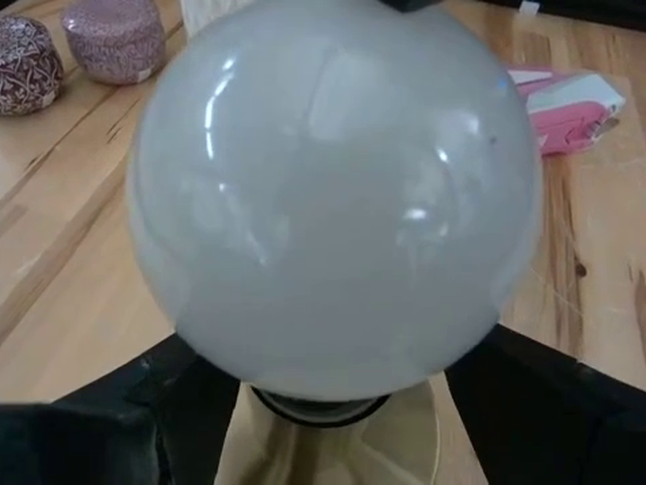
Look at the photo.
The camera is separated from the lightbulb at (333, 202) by 2.3 inches.
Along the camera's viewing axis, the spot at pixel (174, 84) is 2.6 inches out.
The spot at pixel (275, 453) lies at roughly 6.3 inches from the camera.
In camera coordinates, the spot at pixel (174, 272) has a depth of 2.5 inches.
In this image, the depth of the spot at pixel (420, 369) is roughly 2.7 inches.
